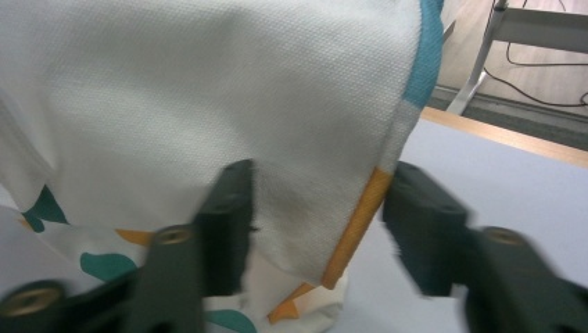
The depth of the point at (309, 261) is 10.3 cm.
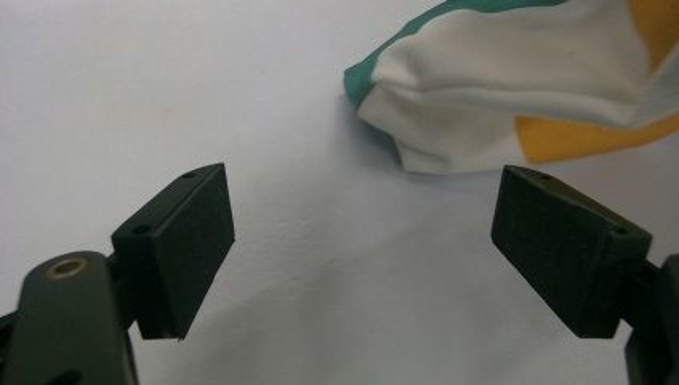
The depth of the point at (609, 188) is 17.5 cm.
